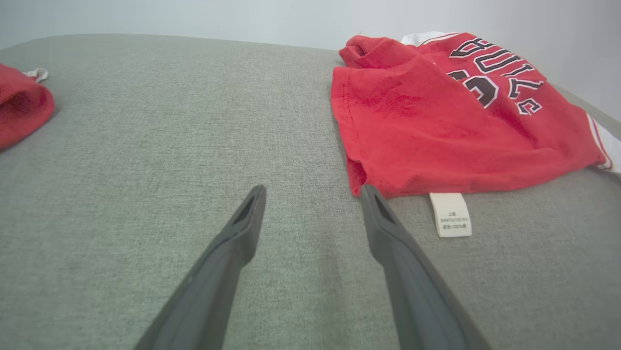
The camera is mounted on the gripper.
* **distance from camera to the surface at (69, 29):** 17 inches.
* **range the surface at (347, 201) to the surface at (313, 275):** 2 inches.
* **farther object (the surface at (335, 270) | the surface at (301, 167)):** The surface at (301, 167).
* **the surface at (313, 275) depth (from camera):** 5 inches.
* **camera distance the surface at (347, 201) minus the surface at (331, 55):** -7 inches.
